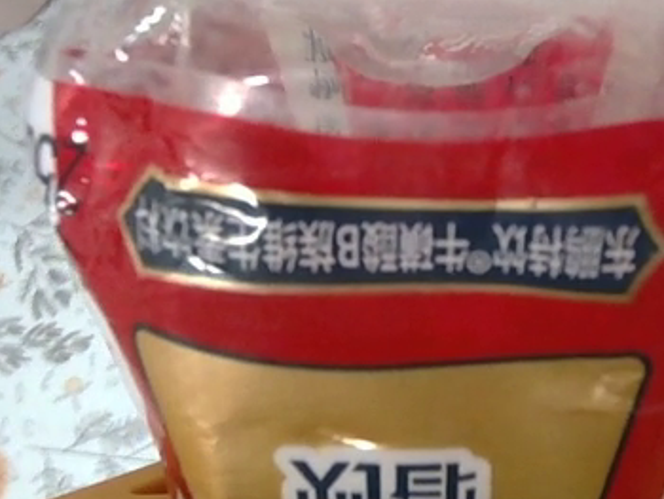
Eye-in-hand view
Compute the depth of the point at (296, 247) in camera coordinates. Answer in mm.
52 millimeters
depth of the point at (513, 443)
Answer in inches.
2.1 inches
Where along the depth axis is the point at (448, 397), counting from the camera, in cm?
5.3 centimeters
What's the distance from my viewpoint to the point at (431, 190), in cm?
5.0 centimeters
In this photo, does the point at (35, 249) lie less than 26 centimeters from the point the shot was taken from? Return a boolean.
false
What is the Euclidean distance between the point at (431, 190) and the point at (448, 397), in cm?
1.5 centimeters
